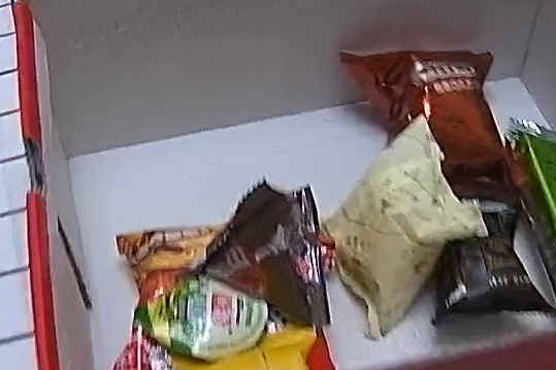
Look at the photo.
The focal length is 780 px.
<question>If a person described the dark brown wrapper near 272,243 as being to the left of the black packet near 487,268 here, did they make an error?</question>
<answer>No</answer>
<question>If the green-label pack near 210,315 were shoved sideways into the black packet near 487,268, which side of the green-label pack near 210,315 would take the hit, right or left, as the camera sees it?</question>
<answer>Right</answer>
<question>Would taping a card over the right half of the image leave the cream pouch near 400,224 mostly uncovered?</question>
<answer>No</answer>
